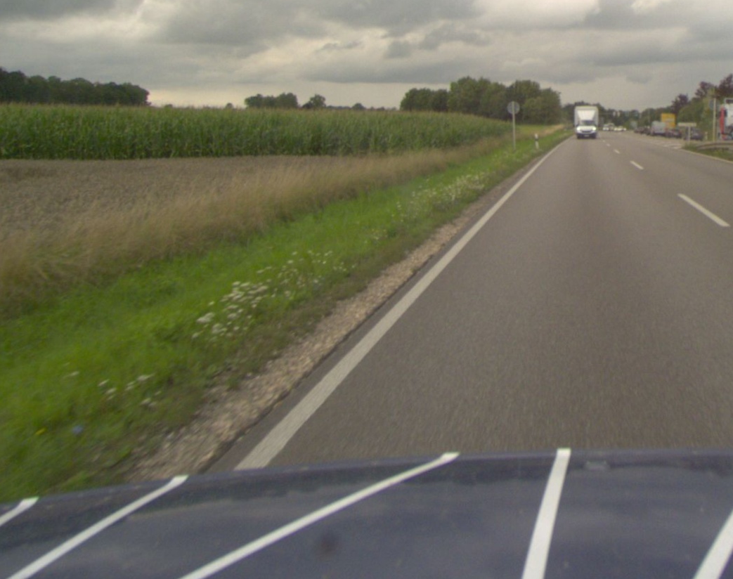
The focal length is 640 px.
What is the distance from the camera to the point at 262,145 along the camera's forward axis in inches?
1087

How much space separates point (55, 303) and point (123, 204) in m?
5.30

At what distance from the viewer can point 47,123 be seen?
29232mm

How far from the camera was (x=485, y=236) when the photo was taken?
9518mm

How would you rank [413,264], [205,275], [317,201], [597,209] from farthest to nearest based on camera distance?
[317,201], [597,209], [205,275], [413,264]

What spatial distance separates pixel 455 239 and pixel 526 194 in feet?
18.0

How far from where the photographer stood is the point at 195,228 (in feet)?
34.7

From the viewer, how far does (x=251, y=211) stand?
39.4ft

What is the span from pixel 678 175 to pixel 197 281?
547 inches

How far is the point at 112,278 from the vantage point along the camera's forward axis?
8.93 m

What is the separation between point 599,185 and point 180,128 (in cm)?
1843

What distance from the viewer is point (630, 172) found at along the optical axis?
18.9 metres

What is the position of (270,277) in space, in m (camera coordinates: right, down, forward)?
(-0.95, -0.17, 7.85)

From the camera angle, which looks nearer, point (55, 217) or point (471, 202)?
point (55, 217)

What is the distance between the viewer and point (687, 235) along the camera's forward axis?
8.37 meters

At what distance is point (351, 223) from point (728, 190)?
8.51m

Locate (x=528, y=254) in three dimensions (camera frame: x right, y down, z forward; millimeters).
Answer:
(2053, -370, 8118)

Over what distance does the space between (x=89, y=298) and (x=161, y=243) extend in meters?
1.43

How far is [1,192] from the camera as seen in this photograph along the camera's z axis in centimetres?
1583

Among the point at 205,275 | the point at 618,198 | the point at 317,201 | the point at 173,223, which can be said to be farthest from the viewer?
the point at 317,201

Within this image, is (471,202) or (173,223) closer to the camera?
(173,223)

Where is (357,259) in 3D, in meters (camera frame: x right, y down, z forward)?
(-0.04, -0.36, 8.28)

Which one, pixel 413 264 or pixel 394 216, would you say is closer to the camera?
pixel 413 264
